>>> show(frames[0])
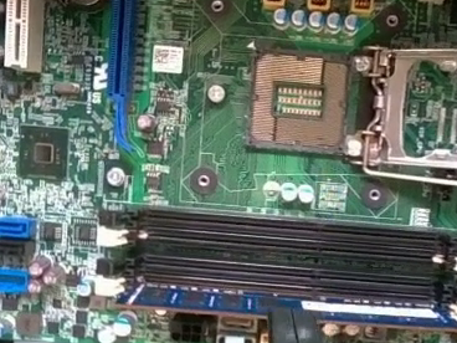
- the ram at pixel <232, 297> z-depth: 20.5 cm
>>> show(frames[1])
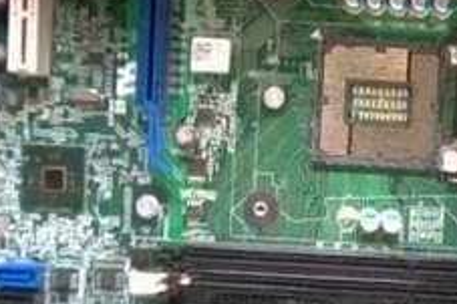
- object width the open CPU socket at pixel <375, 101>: 4.1 cm
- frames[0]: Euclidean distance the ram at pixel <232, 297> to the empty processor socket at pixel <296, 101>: 8.7 cm
